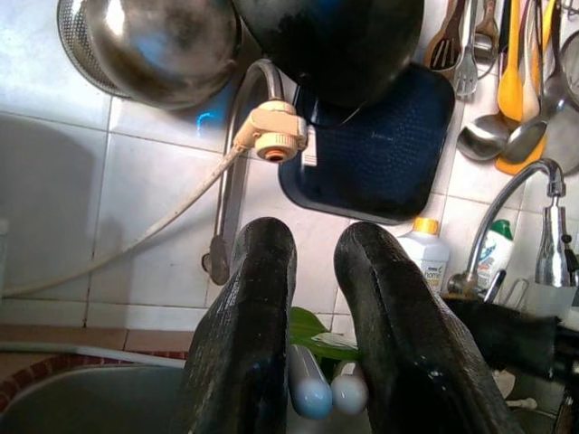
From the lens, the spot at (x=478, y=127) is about 61.5 cm away.
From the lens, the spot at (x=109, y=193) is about 48.8 cm away.
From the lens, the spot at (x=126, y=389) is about 43.4 cm away.
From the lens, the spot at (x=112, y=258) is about 49.1 cm away.
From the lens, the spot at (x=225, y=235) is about 54.2 cm away.
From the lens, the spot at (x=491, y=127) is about 61.1 cm away.
